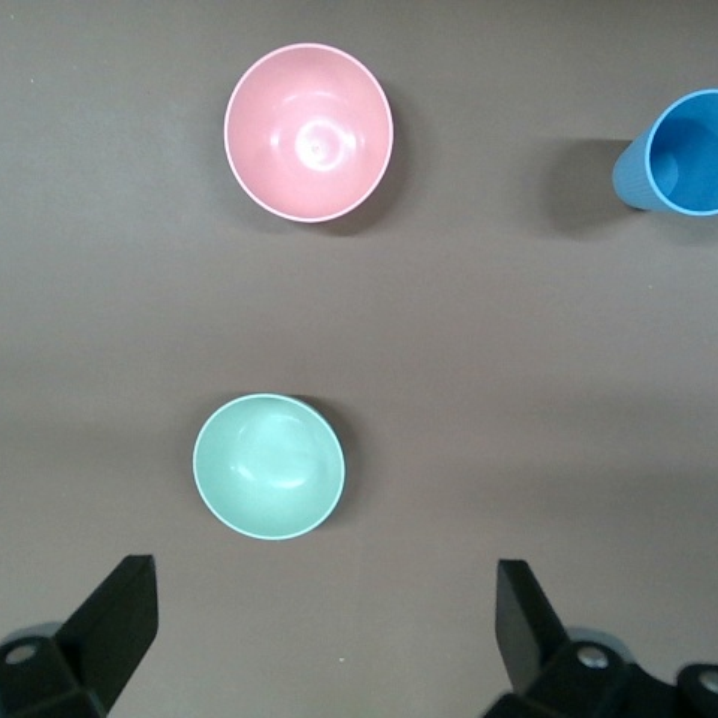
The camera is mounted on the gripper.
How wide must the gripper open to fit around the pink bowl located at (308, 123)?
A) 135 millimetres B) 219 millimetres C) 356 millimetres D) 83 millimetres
A
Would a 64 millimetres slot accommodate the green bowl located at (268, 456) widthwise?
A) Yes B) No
B
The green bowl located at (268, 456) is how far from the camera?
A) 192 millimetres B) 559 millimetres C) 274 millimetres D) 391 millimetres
B
